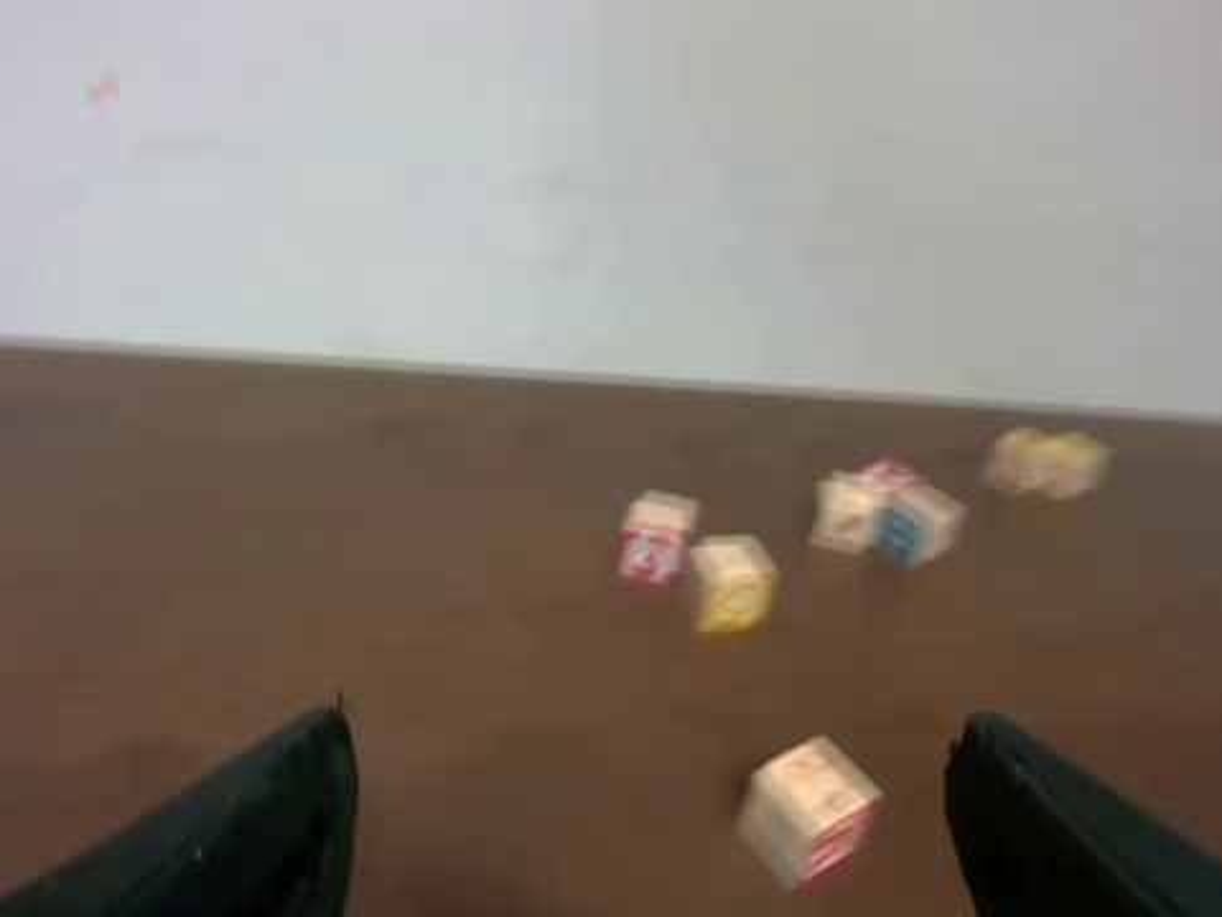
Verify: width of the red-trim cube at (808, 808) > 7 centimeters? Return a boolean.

False

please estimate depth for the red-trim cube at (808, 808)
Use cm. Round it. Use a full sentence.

Relative to the camera, the red-trim cube at (808, 808) sits at a depth of 27 centimeters.

